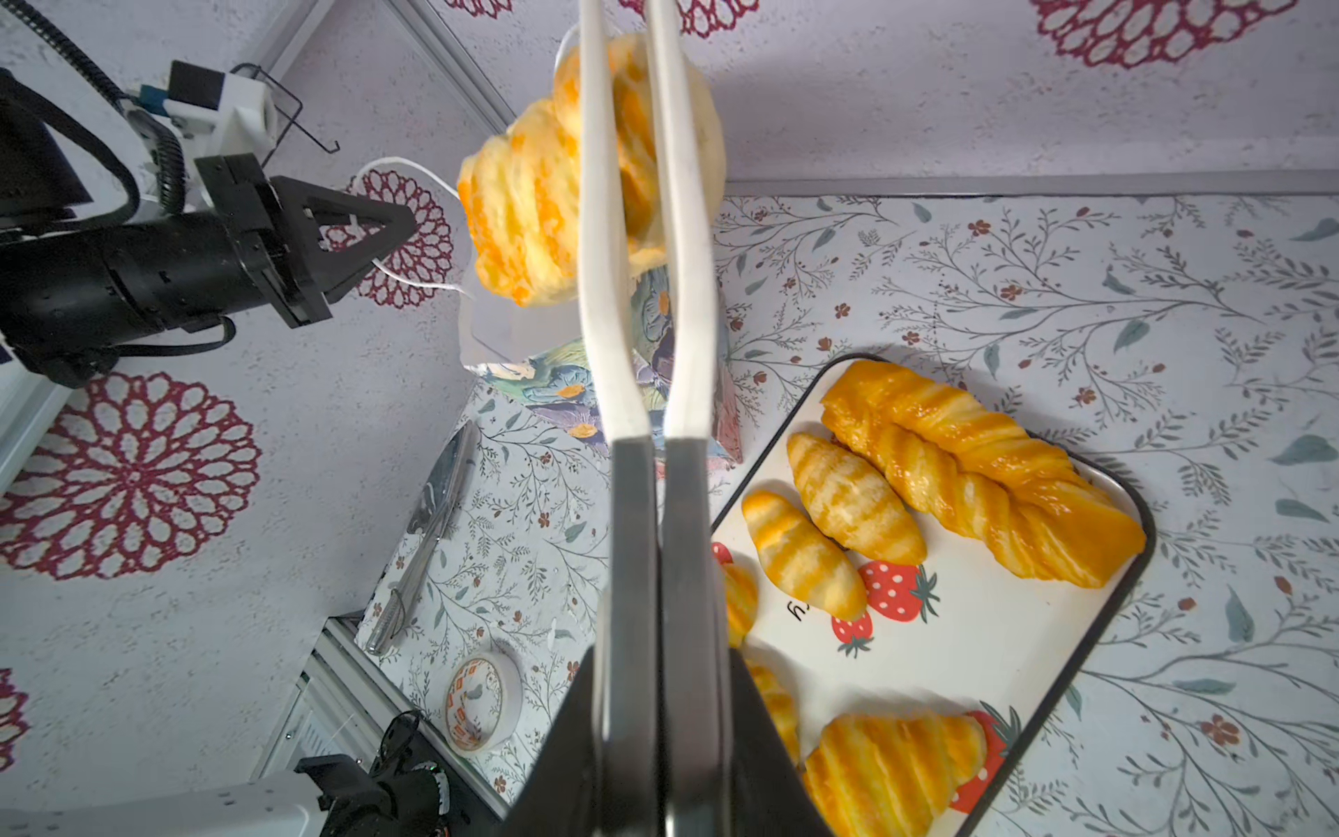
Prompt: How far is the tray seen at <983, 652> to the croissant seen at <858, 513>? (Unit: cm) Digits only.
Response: 12.7

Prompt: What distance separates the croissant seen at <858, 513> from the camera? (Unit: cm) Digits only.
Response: 38.5

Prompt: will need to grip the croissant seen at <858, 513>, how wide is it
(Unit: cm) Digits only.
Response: 6.5

